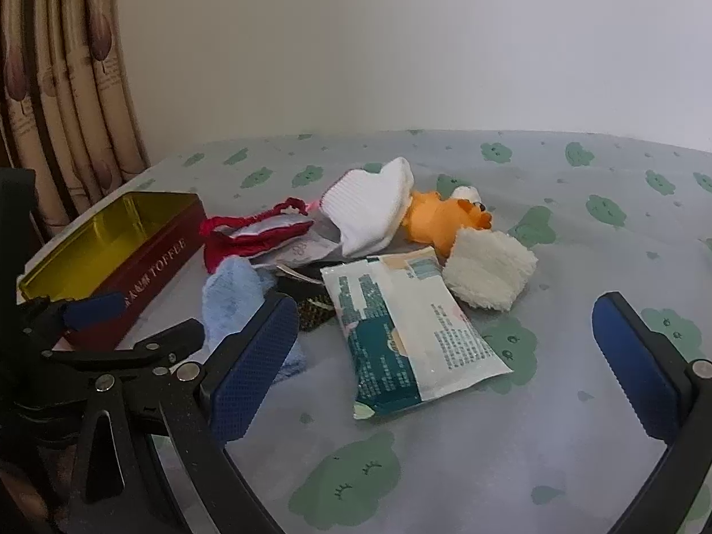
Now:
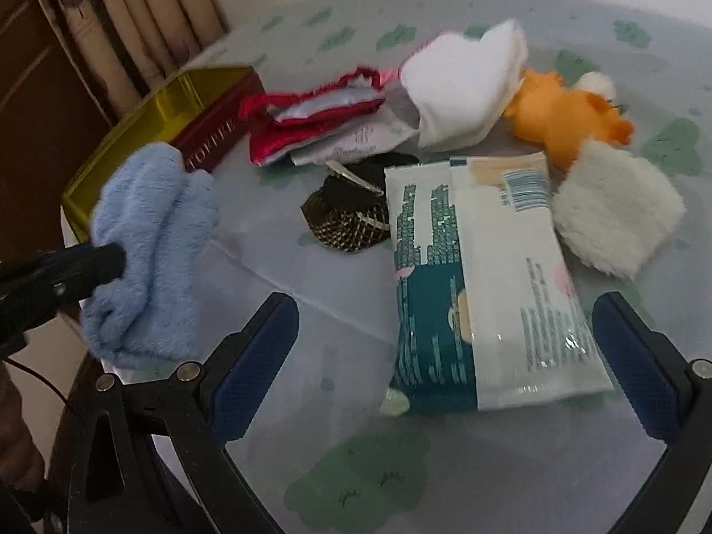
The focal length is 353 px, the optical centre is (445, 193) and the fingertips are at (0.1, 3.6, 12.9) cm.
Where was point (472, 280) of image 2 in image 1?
[399, 321]
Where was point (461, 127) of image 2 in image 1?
[373, 236]
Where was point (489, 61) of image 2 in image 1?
[387, 188]
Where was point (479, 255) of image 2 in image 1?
[400, 307]
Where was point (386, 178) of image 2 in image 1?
[323, 275]
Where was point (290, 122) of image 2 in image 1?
[243, 239]
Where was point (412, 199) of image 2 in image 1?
[346, 284]
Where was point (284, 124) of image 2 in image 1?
[238, 241]
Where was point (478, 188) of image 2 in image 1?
[391, 272]
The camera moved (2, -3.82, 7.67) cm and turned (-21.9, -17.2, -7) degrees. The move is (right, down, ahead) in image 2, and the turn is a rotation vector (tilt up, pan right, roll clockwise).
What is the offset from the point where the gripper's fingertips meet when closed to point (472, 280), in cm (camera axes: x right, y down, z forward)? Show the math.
In image 1: (399, 321)
Lens distortion: small
Without the rotation = (399, 321) rotated by (21.9, 17.2, 7) degrees = (500, 181)
Parallax in y = 181 - 280 = -99 px
Pixels from centre = 181 - 193 = -12 px
Depth = (focal length * move down - pixels from centre * move ahead) / parallax = (353 * (-3.82) - (-12) * 7.67) / (-99) = (-1348.46 - (-92.04)) / (-99) = -1256.42 / (-99) = 12.7 cm
Right of the camera = (x - centre x) * depth / focal length = (472 - 445) * 12.7 / 353 = 1.0 cm
Down from the camera = (y - centre y) * depth / focal length = (280 - 193) * 12.7 / 353 = 3.1 cm
From the fingertips = (right, down, depth) - fingertips = (1.0, 3.1, 12.7) - (0.1, 3.6, 12.9) = (0.9, -0.5, -0.2) cm
Between the fingers? yes
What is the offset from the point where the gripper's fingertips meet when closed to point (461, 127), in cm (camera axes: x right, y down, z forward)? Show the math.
In image 1: (373, 236)
Lens distortion: small
Without the rotation = (373, 236) rotated by (21.9, 17.2, 7) degrees = (484, 96)
Parallax in y = 96 - 127 = -31 px
Pixels from centre = 96 - 193 = -97 px
Depth = (focal length * move down - pixels from centre * move ahead) / parallax = (353 * (-3.82) - (-97) * 7.67) / (-31) = (-1348.46 - (-743.99)) / (-31) = -604.47 / (-31) = 19.5 cm
Right of the camera = (x - centre x) * depth / focal length = (461 - 445) * 19.5 / 353 = 0.9 cm
Down from the camera = (y - centre y) * depth / focal length = (127 - 193) * 19.5 / 353 = -3.6 cm
From the fingertips = (right, down, depth) - fingertips = (0.9, -3.6, 19.5) - (0.1, 3.6, 12.9) = (0.8, -7.2, 6.6) cm
Between the fingers? no
